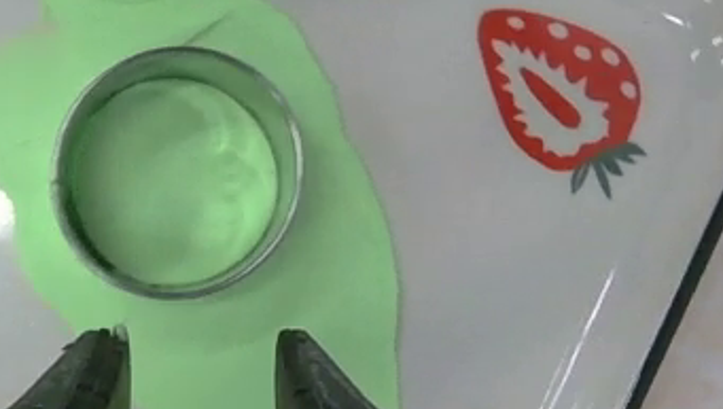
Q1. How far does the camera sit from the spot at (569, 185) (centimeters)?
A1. 30.9

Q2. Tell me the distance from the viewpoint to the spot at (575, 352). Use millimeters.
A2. 306

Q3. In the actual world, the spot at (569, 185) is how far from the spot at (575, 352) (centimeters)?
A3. 5.4

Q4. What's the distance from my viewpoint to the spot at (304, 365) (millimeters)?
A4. 126

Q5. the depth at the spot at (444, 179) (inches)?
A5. 11.8

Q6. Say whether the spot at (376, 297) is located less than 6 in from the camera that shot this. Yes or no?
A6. No.

